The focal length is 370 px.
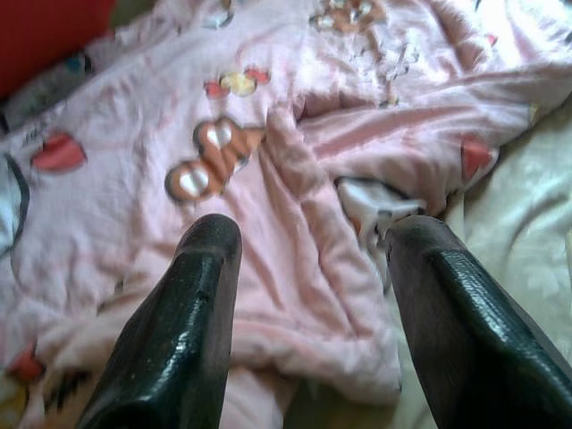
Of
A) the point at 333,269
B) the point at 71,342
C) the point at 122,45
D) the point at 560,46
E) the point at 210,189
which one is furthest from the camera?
the point at 122,45

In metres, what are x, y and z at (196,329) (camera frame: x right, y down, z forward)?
(-0.015, 0.019, 0.059)

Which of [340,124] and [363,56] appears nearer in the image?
[340,124]

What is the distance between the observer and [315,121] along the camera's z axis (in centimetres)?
49.1

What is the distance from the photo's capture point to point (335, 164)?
40.6 cm

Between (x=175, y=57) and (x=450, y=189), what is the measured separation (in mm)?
493

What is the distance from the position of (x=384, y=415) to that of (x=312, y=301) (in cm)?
11.3

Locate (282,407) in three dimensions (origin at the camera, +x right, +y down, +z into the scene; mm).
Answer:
(-4, 144, 265)

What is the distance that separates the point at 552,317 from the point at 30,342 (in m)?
0.501

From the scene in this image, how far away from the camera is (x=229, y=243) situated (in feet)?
0.293

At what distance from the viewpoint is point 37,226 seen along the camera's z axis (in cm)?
42.0

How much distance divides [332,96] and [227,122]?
0.161 meters

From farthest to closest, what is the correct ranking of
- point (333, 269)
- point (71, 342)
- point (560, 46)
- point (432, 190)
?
point (560, 46) > point (432, 190) > point (333, 269) > point (71, 342)

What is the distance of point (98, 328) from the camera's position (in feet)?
0.852

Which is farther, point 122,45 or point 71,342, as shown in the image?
point 122,45

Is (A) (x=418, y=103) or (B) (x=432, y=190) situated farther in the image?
(A) (x=418, y=103)

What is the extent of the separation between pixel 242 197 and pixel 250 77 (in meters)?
0.310

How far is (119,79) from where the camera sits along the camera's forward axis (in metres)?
0.550

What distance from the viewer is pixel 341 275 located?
0.337m

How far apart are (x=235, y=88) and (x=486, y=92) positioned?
1.266ft

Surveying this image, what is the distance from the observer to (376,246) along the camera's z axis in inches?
14.39

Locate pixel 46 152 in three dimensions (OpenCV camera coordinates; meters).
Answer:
(-0.324, -0.083, 0.475)

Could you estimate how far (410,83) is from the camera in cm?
57.5
